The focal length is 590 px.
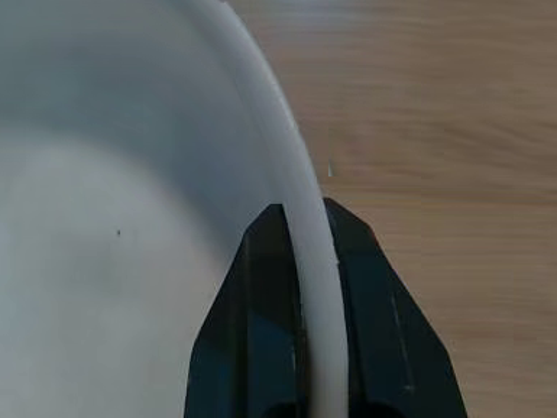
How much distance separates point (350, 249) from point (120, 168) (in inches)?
2.53

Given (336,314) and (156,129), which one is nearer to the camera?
(336,314)

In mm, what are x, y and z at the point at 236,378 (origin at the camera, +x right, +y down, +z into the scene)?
(-5, 19, 67)

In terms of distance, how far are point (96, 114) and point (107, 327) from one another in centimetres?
4.5

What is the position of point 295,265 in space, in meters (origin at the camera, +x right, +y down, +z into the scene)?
(0.002, 0.007, 0.078)

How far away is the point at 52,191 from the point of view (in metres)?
0.132

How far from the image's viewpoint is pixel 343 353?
73 millimetres

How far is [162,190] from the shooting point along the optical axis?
0.121 meters

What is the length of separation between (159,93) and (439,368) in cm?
6.9

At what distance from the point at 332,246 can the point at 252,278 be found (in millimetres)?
11

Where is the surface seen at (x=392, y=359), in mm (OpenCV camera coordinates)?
(13, 17, 71)

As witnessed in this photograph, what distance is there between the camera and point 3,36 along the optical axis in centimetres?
12.0

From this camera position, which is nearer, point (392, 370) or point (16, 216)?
point (392, 370)

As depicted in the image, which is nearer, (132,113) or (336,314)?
(336,314)

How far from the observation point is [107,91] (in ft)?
0.377

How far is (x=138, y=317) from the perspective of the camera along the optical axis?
0.120 m

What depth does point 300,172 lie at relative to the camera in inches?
3.09

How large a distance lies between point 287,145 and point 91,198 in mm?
65

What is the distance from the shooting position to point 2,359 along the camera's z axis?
0.426 ft

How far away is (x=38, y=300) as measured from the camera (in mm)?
131
